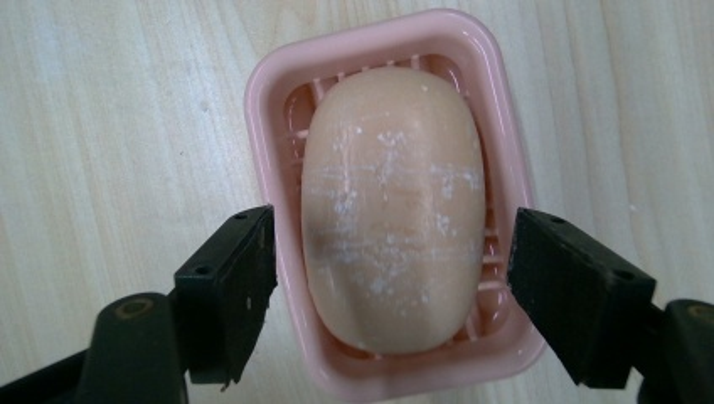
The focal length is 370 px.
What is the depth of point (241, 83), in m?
0.149
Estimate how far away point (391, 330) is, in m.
0.110
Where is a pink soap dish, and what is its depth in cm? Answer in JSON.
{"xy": [435, 41], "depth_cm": 11.6}
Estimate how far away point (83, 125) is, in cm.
15.4
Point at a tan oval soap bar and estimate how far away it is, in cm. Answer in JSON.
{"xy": [394, 204], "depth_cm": 10.5}
